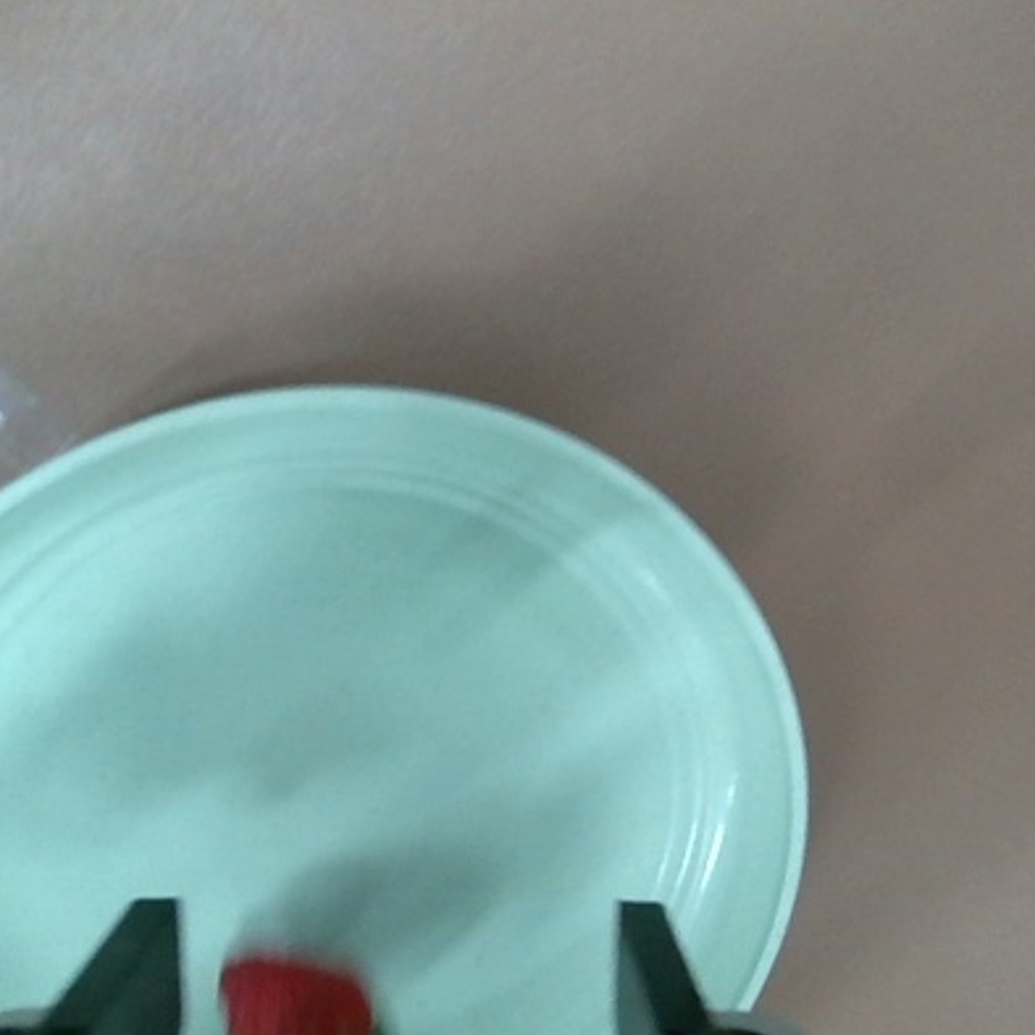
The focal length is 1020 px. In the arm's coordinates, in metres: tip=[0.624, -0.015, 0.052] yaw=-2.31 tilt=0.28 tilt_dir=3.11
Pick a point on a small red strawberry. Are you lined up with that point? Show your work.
Small red strawberry: at (300, 1033)
Going straight down, the gripper lands at: (365, 782)
Error right in the image ≈ -0.017 m
Error up in the image ≈ -0.032 m
Image right, in the arm's axes = (cos(yaw), sin(yaw)) = (cos(-2.31), sin(-2.31)) = (-0.674, -0.739)
Image up, in the arm's axes = (-sin(yaw), cos(yaw)) = (0.739, -0.674)
Move = error right · image right + error up · image up = -0.017 · (-0.674, -0.739) + (-0.032) · (0.739, -0.674) = (-0.012, 0.034) m
Target = tip + move = (0.624, -0.015) + (-0.012, 0.034) = (0.612, 0.019) m
Length of the move = √((-0.012)² + 0.034²) = 0.036 m
Lined up (within 0.02 m)? 0.036 ≥ 0.02, so no
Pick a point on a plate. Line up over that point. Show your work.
Plate: at (269, 707)
Going straight down, the gripper lands at: (365, 782)
Error right in the image ≈ -0.018 m
Error up in the image ≈ 0.019 m
Image right, in the arm's axes = (cos(yaw), sin(yaw)) = (cos(-2.31), sin(-2.31)) = (-0.674, -0.739)
Image up, in the arm's axes = (-sin(yaw), cos(yaw)) = (0.739, -0.674)
Move = error right · image right + error up · image up = -0.018 · (-0.674, -0.739) + 0.019 · (0.739, -0.674) = (0.026, 0.000) m
Target = tip + move = (0.624, -0.015) + (0.026, 0.000) = (0.650, -0.015) m
Length of the move = √(0.026² + 0.000²) = 0.026 m
Lined up to begin with (within 0.02 m)? 0.026 ≥ 0.02, so no
